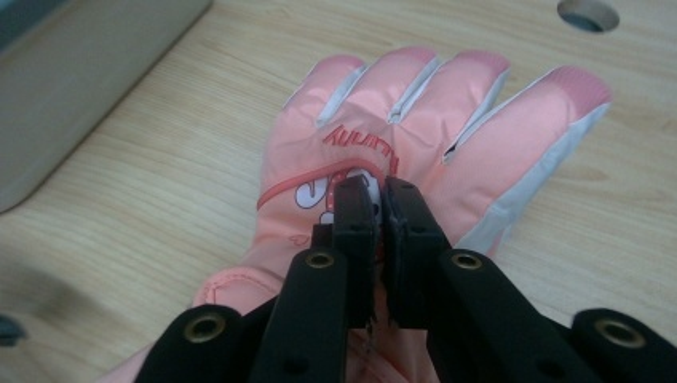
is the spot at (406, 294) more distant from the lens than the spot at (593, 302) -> Nope
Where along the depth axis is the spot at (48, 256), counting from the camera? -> Approximately 7.6 in.
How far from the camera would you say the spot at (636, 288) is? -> 7.3 in from the camera.
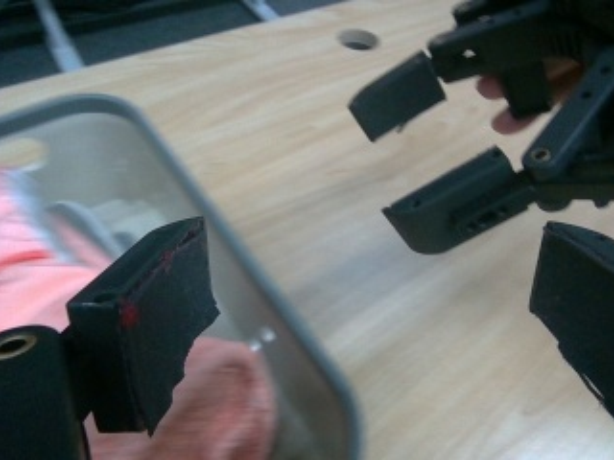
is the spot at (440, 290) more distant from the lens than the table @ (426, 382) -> Yep
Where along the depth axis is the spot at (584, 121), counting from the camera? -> Approximately 4.1 in.
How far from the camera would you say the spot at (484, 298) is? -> 11.3 in from the camera.
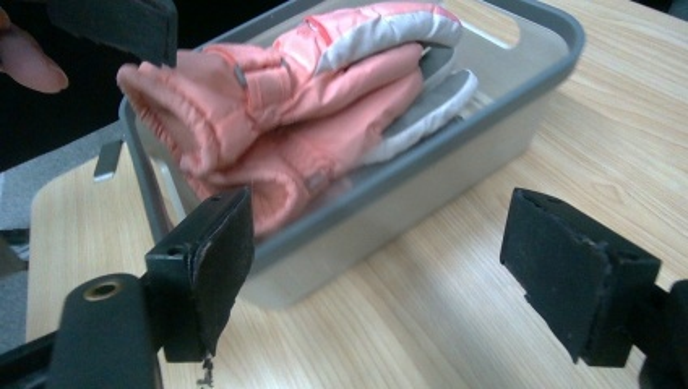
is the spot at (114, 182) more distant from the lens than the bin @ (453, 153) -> Yep
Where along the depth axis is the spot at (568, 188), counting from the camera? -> Approximately 9.5 in.
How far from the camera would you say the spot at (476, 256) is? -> 9.0 in from the camera.
